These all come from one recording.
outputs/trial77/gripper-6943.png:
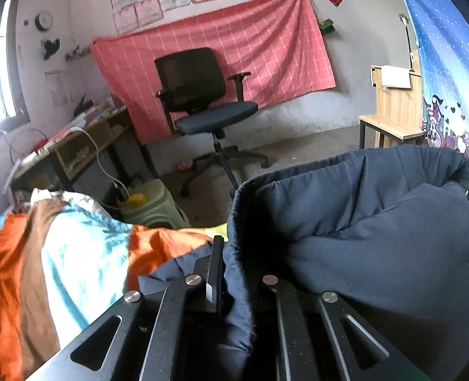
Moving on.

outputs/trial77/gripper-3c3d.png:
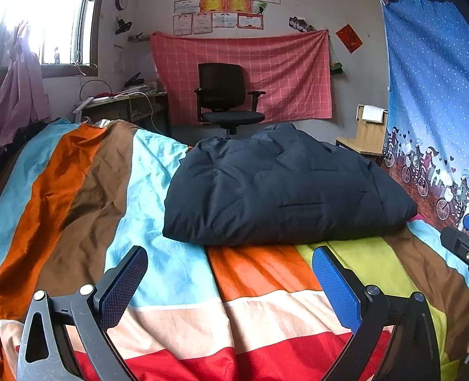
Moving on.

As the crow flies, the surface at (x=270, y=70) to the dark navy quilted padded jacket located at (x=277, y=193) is 76.2 inches.
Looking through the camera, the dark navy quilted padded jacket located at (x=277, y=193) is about 11.7 inches away.
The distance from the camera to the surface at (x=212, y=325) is 8.0 inches.
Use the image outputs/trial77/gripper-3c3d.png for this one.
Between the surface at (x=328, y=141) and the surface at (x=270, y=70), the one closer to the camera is the surface at (x=270, y=70).
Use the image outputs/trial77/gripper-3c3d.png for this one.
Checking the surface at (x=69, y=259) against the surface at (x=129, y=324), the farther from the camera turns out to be the surface at (x=69, y=259).
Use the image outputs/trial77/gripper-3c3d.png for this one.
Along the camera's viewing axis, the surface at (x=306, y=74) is 70.6 inches out.
